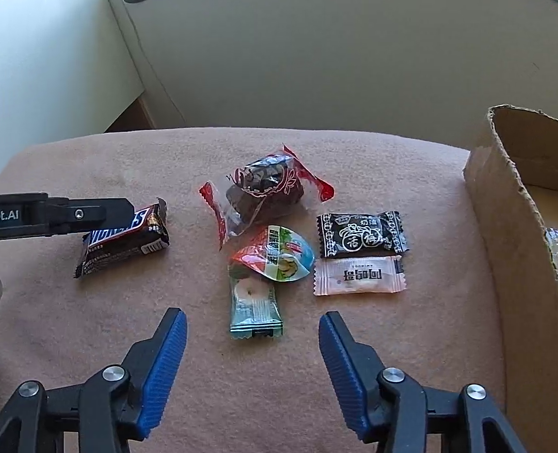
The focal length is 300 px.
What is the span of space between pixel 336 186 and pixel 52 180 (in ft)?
0.965

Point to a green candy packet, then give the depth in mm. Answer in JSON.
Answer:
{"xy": [254, 310], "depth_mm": 145}

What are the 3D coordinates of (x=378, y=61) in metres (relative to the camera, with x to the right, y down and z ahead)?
(0.202, -0.324, 0.501)

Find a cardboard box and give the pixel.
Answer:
(524, 245)

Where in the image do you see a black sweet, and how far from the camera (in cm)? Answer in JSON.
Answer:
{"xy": [361, 235], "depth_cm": 16.1}

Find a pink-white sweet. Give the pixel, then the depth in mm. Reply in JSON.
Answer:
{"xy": [357, 276], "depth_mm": 152}

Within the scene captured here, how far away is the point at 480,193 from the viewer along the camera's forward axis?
0.158 meters

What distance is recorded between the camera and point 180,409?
0.122 meters

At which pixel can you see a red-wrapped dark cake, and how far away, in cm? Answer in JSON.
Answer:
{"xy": [265, 189], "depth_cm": 16.7}

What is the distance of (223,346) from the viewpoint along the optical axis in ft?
0.467

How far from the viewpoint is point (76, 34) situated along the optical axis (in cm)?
41.7

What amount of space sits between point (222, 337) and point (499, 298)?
0.156m

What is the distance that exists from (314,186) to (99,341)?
163 mm

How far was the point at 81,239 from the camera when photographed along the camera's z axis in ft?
0.653

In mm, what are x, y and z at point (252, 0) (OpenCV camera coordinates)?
(-38, -432, 450)

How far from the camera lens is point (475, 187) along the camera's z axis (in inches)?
6.54

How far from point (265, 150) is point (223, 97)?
1.626ft

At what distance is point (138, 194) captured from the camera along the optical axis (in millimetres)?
219

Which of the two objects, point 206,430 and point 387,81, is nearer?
point 206,430

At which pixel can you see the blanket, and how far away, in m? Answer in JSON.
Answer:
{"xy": [248, 418], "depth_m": 0.118}

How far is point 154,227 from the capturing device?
176mm

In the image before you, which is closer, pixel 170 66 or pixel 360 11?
pixel 360 11

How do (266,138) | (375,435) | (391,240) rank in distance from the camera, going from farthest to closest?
1. (266,138)
2. (391,240)
3. (375,435)
